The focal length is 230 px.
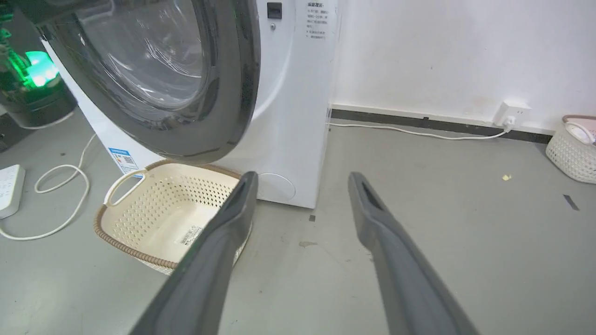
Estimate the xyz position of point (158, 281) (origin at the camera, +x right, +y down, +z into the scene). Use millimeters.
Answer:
(-307, 262, 498)

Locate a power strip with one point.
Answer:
(9, 185)

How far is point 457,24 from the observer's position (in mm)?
719

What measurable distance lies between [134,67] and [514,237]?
102.6cm

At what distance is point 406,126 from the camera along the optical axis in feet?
3.184

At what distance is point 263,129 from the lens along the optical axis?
1.555 feet

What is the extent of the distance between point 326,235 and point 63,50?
2.266 feet

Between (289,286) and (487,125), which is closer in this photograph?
(289,286)

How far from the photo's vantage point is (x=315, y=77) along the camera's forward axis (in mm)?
380

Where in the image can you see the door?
[227, 112]

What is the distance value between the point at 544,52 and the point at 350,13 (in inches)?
26.54

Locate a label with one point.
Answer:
[191,235]

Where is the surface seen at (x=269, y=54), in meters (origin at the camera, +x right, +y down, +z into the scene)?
(-0.045, -0.190, 0.388)

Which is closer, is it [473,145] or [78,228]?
[78,228]

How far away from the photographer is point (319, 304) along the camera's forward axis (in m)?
0.478

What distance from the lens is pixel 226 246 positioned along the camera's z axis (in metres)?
0.072

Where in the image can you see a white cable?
(87,185)

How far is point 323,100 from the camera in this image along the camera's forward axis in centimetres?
40.4

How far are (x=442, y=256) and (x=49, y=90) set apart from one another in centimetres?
166.7

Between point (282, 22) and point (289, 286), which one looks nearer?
point (282, 22)

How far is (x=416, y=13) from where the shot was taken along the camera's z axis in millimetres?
721
